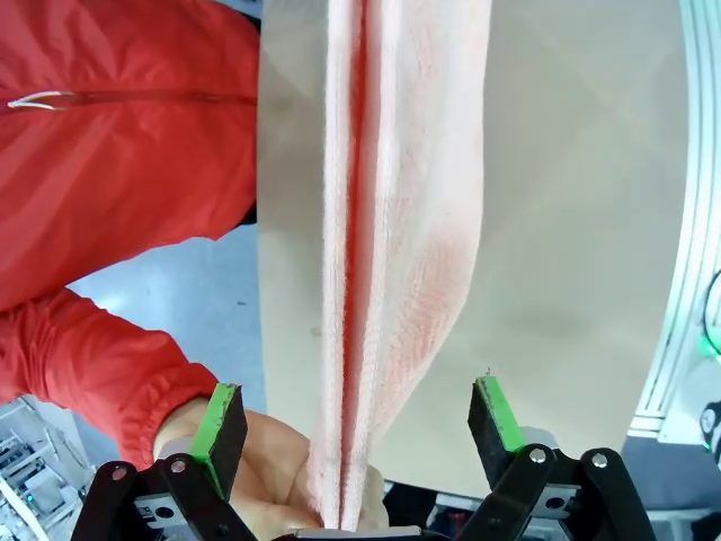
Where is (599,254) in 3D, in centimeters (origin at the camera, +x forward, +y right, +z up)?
(45.3, 30.3, 2.9)

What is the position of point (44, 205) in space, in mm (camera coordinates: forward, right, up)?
(320, -316, 72)

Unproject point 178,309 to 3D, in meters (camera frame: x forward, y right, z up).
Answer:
(1.945, -0.923, -0.164)

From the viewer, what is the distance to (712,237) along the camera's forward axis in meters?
0.492

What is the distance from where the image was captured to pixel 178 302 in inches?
76.15

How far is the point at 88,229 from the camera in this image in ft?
1.271

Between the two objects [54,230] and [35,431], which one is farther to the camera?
[35,431]

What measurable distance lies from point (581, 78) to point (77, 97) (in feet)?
1.855

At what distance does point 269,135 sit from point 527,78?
1.204ft

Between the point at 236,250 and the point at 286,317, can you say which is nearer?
the point at 286,317

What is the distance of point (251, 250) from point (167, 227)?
119.0 cm

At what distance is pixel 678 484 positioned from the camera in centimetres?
132.9

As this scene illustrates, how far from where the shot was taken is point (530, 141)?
451 mm

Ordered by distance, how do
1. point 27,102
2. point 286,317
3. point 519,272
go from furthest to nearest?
point 286,317, point 519,272, point 27,102

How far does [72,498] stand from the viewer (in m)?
3.208

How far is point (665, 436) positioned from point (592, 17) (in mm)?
728

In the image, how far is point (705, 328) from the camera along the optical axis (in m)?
0.521

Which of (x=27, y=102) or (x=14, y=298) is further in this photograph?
(x=14, y=298)

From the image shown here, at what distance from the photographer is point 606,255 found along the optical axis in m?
0.450

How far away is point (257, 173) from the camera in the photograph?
0.592 m

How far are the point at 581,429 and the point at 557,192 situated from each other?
346mm

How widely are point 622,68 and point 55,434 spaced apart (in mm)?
4628

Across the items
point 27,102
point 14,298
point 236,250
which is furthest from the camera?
point 236,250
